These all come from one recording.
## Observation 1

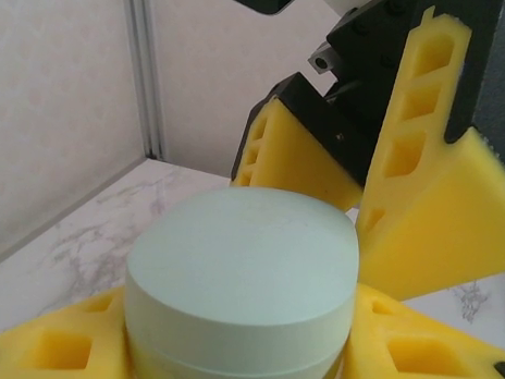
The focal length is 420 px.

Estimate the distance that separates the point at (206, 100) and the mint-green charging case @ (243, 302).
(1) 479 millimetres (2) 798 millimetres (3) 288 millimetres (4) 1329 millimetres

2

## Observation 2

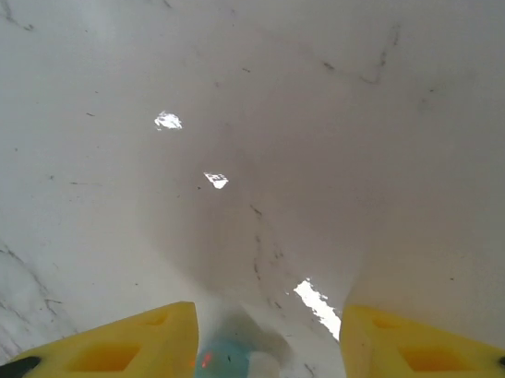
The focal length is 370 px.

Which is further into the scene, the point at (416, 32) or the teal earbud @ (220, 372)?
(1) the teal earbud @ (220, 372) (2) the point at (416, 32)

1

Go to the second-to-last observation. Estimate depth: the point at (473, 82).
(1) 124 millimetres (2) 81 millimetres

2

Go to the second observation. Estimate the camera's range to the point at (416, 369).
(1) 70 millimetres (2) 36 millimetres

1

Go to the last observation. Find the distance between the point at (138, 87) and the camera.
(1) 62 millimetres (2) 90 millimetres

2

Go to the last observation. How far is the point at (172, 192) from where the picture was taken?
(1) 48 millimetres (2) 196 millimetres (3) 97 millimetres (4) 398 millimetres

3

